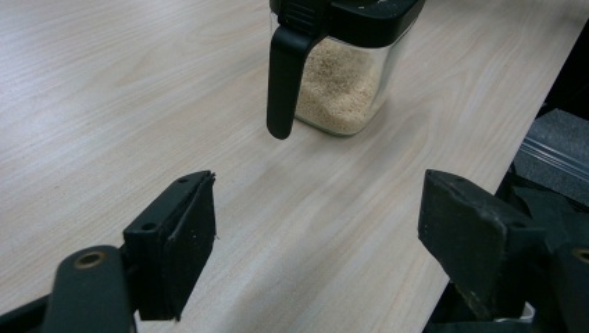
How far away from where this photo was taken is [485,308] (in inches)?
2.76

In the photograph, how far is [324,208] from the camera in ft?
0.547

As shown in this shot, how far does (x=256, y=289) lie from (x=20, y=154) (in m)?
0.160

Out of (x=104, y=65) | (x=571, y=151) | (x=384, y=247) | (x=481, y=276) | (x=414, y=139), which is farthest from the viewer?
(x=571, y=151)

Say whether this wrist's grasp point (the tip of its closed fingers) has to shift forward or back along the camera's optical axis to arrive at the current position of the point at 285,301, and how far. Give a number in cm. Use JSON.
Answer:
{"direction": "forward", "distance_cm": 2.2}

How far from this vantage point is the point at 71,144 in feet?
0.595

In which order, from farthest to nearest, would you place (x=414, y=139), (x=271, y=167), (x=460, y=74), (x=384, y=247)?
(x=460, y=74) → (x=414, y=139) → (x=271, y=167) → (x=384, y=247)

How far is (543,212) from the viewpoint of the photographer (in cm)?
26.1

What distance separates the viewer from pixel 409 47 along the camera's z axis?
0.278m

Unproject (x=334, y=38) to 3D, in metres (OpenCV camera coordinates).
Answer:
(0.019, -0.062, 0.144)

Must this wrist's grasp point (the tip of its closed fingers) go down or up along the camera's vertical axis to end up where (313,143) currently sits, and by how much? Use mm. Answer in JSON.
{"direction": "up", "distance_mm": 23}

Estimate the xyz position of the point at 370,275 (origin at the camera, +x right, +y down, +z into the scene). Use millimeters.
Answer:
(37, 53, 146)

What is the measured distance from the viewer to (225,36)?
26.8 centimetres

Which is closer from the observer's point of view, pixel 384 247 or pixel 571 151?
pixel 384 247

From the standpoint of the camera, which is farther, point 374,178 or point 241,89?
point 241,89

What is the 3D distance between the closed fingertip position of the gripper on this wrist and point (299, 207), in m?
0.055

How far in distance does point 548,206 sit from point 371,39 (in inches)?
9.79

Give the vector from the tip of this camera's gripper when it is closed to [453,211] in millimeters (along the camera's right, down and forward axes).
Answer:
(34, 5, -32)

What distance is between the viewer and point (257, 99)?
0.220 metres

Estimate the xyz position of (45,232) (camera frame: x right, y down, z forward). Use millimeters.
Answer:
(-123, 32, 148)

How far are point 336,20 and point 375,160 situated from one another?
3.49 inches

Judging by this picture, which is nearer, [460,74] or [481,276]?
[481,276]

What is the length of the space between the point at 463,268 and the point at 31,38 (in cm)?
33.7

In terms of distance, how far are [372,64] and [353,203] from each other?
76mm

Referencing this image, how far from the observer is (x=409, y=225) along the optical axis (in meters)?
0.164

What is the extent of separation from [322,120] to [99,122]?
14.5 centimetres

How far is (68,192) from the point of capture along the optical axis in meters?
0.162
